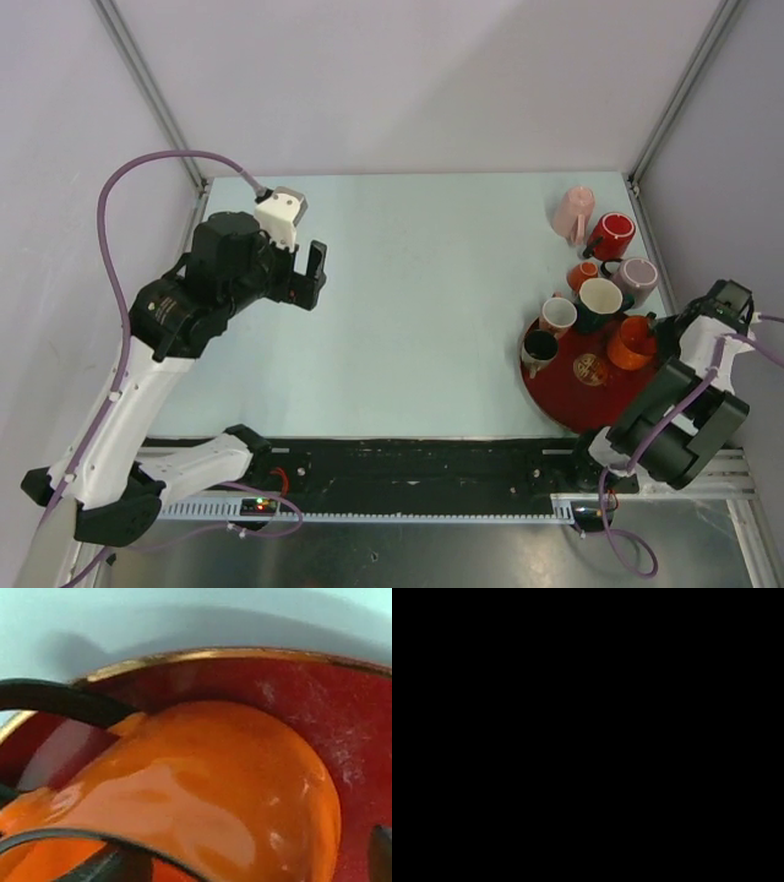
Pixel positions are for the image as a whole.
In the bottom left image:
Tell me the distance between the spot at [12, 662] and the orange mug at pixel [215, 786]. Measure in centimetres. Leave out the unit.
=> 11.4
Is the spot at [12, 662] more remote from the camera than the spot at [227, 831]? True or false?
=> true
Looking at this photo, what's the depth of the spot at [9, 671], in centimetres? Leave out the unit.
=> 22.5
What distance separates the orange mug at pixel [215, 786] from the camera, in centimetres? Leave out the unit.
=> 14.3
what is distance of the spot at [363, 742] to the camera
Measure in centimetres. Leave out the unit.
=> 18.1
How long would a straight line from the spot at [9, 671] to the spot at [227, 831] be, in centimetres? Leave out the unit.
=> 12.8
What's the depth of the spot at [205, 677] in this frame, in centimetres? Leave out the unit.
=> 19.1
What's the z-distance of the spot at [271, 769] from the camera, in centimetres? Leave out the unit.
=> 16.0
